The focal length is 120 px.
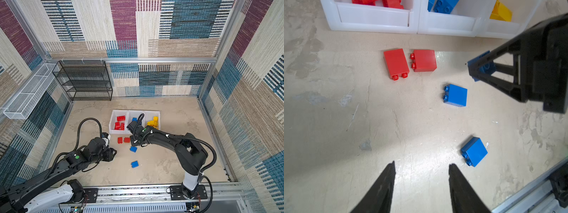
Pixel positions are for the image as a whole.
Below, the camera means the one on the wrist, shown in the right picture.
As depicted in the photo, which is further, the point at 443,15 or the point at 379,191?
the point at 443,15

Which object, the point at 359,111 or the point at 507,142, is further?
the point at 507,142

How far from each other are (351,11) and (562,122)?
53.5 cm

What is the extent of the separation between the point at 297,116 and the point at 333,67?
0.076 metres

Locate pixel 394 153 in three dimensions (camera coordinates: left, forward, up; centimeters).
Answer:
(4.9, 18.7, -6.8)

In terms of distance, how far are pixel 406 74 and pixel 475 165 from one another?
0.188 m

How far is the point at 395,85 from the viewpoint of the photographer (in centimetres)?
19.8

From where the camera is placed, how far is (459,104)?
0.713ft

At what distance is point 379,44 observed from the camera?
0.196m

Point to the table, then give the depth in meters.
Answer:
(332,129), 0.163 meters

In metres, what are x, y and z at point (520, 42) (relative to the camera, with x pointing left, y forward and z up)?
(-0.089, 0.113, 0.056)

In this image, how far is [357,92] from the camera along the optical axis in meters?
0.178

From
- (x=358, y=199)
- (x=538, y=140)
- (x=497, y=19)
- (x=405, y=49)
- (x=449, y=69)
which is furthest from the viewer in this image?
(x=538, y=140)

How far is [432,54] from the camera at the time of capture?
0.209 meters

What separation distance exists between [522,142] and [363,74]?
354 mm

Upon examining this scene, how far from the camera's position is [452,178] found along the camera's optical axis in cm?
8.6

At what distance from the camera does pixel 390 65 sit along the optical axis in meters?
0.183

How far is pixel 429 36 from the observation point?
23.0cm
